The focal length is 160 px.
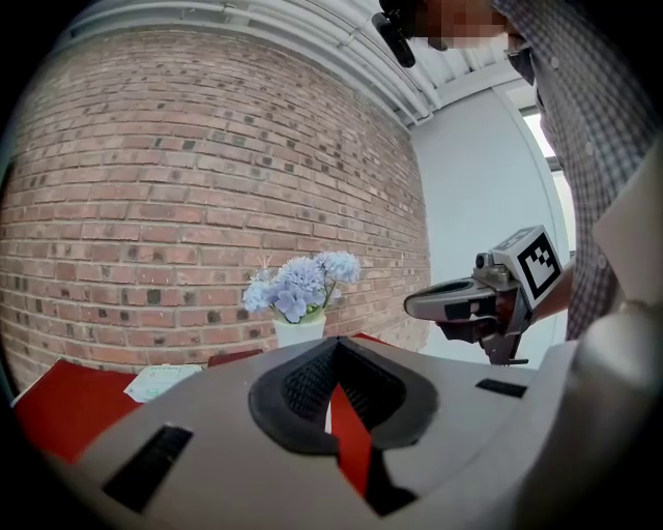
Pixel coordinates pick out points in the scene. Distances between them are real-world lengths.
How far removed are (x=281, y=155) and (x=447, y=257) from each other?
55.35 inches

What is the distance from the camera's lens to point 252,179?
451 mm

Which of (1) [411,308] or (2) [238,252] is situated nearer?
(1) [411,308]

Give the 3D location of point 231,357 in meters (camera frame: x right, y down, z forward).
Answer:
(-0.279, 0.260, 0.348)

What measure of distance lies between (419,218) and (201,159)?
1394mm

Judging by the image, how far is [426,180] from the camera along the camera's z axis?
4.216ft

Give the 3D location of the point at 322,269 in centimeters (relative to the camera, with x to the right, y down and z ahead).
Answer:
(-1.4, 0.8, 20.3)

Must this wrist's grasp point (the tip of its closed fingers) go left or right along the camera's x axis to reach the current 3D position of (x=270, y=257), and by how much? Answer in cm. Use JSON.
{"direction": "left", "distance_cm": 21.0}

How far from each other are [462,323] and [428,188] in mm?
1544

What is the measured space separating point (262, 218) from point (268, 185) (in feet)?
0.406

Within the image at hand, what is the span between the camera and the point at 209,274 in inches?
14.81

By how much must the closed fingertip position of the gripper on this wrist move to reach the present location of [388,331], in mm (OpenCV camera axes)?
(323, 355, 748)

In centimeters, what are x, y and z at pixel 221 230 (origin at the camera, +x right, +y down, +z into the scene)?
(-32.7, -9.6, 39.7)

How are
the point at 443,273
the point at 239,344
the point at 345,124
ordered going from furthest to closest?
the point at 443,273
the point at 345,124
the point at 239,344

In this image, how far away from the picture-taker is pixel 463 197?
1.054m

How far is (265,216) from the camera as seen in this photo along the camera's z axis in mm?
479

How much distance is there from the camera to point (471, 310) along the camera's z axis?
133mm

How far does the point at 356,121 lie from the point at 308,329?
1174mm

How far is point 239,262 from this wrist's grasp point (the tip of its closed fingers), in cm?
43.4

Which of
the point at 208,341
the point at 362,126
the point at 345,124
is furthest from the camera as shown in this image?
the point at 362,126

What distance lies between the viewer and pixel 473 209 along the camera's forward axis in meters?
0.999

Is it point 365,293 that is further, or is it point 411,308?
point 365,293

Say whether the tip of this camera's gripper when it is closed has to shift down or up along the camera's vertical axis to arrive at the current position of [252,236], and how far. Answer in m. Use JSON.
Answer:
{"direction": "up", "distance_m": 0.137}

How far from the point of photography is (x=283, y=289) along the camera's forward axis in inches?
7.05

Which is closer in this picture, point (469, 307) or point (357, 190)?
point (469, 307)

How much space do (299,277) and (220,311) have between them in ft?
1.222

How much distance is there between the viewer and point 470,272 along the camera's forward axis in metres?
1.036
